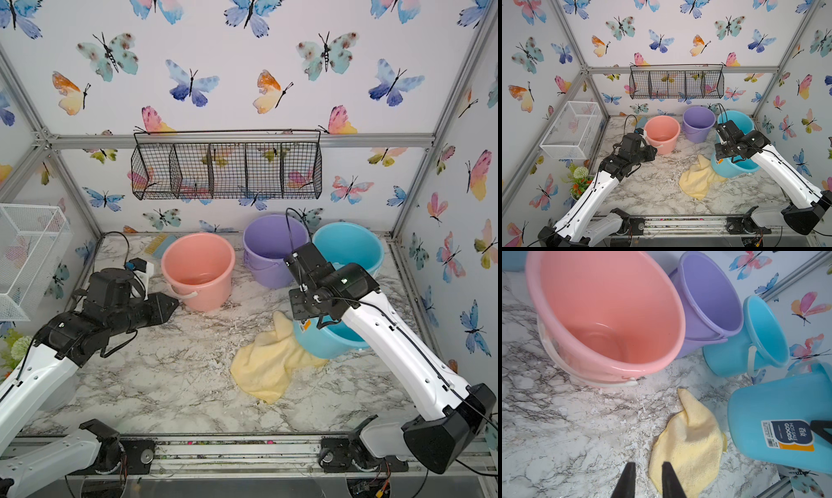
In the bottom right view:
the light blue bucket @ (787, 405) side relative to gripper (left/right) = right
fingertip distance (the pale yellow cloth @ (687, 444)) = 280 millimeters
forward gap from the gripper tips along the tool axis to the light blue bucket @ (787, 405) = 153 millimeters
